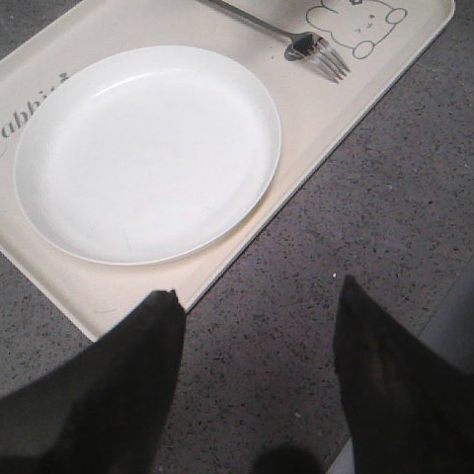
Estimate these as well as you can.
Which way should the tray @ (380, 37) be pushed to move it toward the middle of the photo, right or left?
Left.
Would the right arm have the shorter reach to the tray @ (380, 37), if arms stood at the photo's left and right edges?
Yes.
